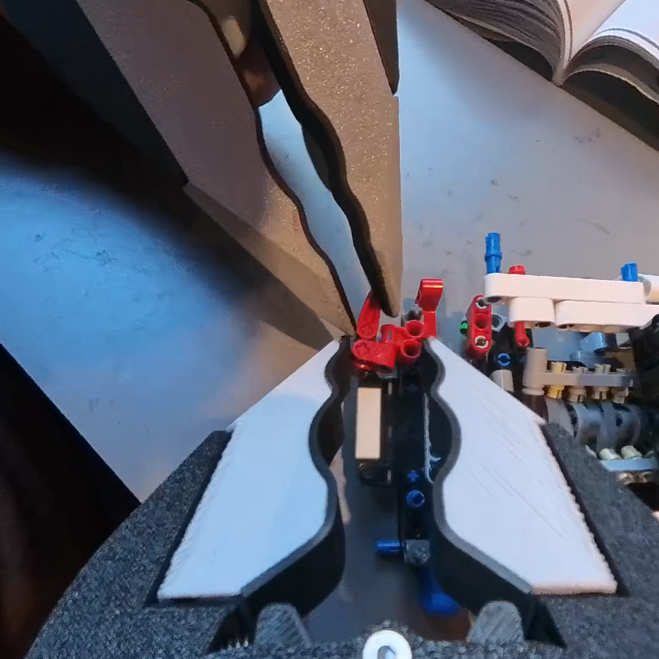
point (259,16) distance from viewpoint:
12.4 centimetres
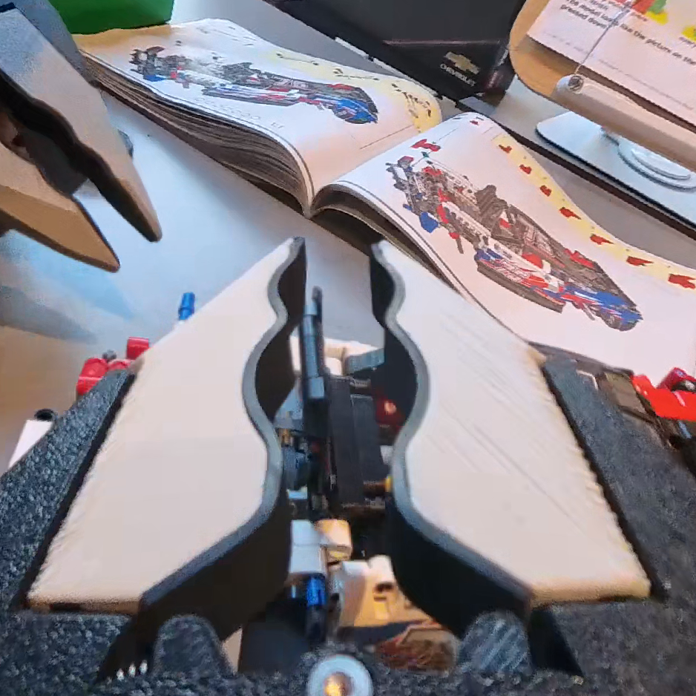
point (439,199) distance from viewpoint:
37.2 centimetres
